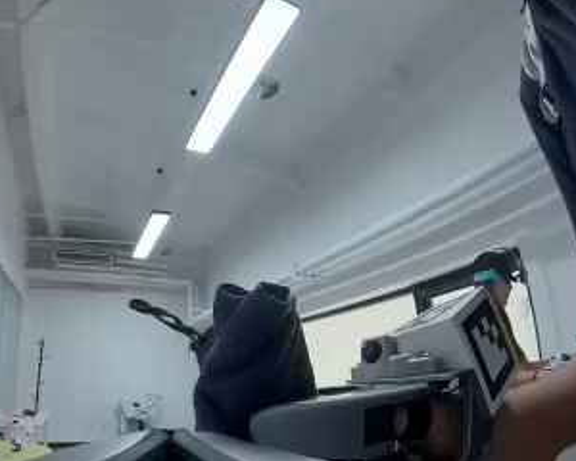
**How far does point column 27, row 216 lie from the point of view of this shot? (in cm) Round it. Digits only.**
277

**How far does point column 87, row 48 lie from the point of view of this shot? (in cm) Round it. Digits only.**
171

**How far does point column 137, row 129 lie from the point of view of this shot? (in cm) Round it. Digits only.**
250

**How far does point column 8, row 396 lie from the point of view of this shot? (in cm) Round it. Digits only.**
193

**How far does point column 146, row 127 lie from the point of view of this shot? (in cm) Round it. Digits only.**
252

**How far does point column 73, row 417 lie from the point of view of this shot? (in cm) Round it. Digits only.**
259

